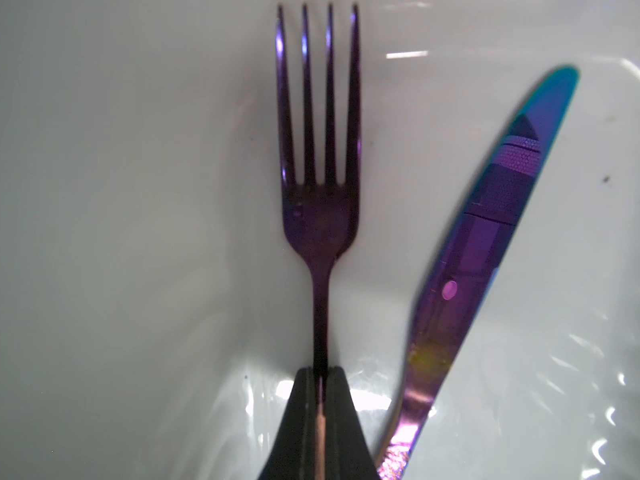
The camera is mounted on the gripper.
Compute the depth of pixel [462, 343] in camera coordinates.

3.7 inches

Please report the distance between the lens and pixel [297, 171].

3.1 inches

Could you work out the distance between pixel [613, 128] and pixel [591, 290]?

1.9 inches

Q: distance between pixel [297, 171] and pixel [462, 343]?

3.1 inches

Does the gap between the lens and pixel [277, 90] exceed 4 inches?

no

Depth estimate for pixel [591, 290], please.

3.5 inches

Estimate how far from the lens pixel [411, 167] is.

3.2 inches

